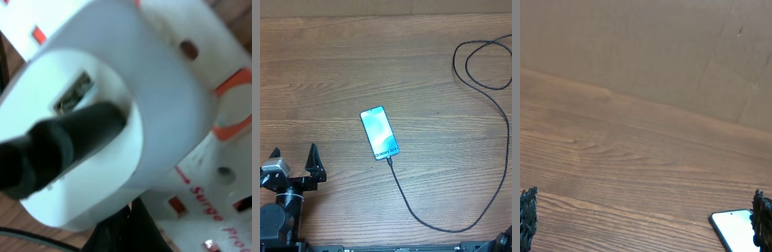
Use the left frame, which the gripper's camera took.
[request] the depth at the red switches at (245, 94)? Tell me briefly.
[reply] Depth: 3 in.
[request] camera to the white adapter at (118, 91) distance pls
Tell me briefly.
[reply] That's 2 in.
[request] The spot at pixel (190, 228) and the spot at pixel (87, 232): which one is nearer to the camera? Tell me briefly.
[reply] The closer one is the spot at pixel (190, 228).
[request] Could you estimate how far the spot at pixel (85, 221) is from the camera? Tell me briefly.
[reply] Roughly 3 in.
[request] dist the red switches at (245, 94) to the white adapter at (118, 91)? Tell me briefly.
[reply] ~2 in
